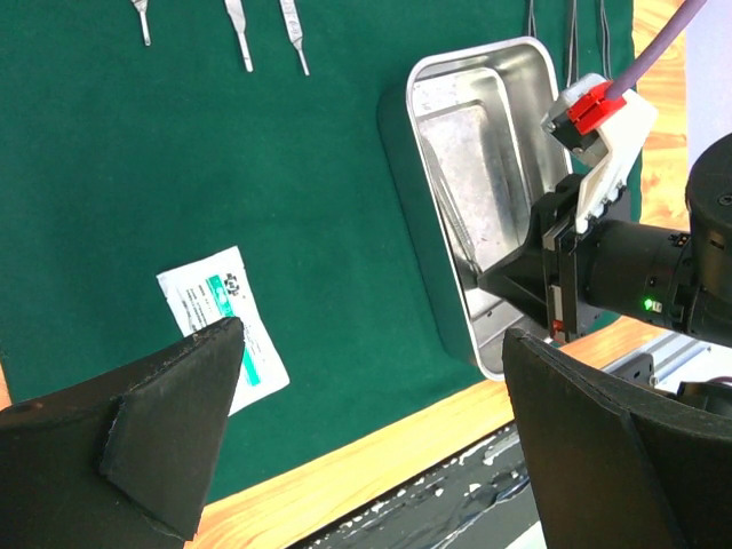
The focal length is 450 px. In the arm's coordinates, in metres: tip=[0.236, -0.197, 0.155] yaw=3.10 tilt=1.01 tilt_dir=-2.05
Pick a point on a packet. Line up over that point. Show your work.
Packet: pixel (254, 325)
Spot straight below the gripper: (239, 307)
Error right in the image ≈ 0.009 m
Error up in the image ≈ -0.011 m
Image right, in the arm's axes = (cos(yaw), sin(yaw)) = (cos(3.10), sin(3.10)) = (-0.999, 0.042)
Image up, in the arm's axes = (-sin(yaw), cos(yaw)) = (-0.042, -0.999)
Move = error right × image right + error up × image up = 0.009 × (-0.999, 0.042) + (-0.011) × (-0.042, -0.999) = (-0.009, 0.011) m
Target = tip + move = (0.236, -0.197) + (-0.009, 0.011) = (0.227, -0.186) m
Length of the move = √((-0.009)² + 0.011²) = 0.014 m
Already lined up (within 0.02 m)? 0.014 < 0.02, so yes
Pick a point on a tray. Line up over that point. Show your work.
Tray: pixel (396, 126)
Spot straight below the gripper: (239, 307)
Error right in the image ≈ 0.093 m
Error up in the image ≈ 0.121 m
Image right, in the arm's axes = (cos(yaw), sin(yaw)) = (cos(3.10), sin(3.10)) = (-0.999, 0.042)
Image up, in the arm's axes = (-sin(yaw), cos(yaw)) = (-0.042, -0.999)
Move = error right × image right + error up × image up = 0.093 × (-0.999, 0.042) + 0.121 × (-0.042, -0.999) = (-0.098, -0.117) m
Target = tip + move = (0.236, -0.197) + (-0.098, -0.117) = (0.138, -0.314) m
Length of the move = √((-0.098)² + (-0.117)²) = 0.153 m
Already lined up (within 0.02 m)? 0.153 ≥ 0.02, so no
